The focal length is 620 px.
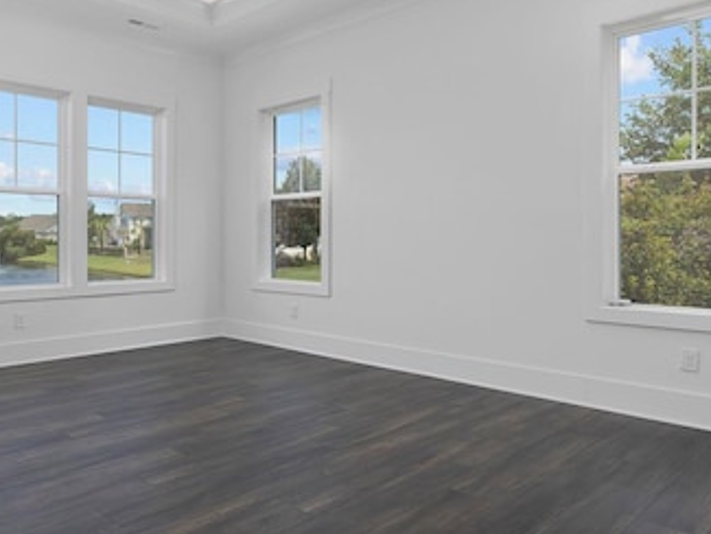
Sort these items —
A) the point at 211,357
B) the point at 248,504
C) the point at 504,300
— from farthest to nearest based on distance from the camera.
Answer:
the point at 211,357 > the point at 504,300 > the point at 248,504

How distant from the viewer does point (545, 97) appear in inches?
160

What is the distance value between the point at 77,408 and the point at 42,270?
1952 millimetres

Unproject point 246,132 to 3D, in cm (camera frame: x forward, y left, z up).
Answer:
(596, 109, 132)

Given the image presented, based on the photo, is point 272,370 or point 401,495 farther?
point 272,370

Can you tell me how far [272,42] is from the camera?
564cm

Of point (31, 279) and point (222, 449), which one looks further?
point (31, 279)

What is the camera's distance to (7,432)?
2991 millimetres

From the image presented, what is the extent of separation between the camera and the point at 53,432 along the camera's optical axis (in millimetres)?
3023

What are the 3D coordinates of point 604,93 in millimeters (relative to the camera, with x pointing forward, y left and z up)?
(3902, -1433, 1033)

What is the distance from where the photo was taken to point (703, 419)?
3.58m

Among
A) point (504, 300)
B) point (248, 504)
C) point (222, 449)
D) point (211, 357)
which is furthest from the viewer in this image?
point (211, 357)

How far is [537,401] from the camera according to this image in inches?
158

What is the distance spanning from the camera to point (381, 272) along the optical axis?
492cm

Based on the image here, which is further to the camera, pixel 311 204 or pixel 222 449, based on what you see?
pixel 311 204

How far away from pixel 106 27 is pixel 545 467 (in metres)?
4.66

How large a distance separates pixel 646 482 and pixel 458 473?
0.75 meters

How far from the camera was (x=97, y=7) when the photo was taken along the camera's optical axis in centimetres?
462

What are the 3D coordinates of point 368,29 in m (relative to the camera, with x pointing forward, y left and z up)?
(4.93, -0.08, 1.88)

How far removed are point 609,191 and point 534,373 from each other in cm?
119

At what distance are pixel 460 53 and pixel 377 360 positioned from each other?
2325 millimetres

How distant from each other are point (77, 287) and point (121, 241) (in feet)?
2.19

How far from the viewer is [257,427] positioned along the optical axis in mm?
3264
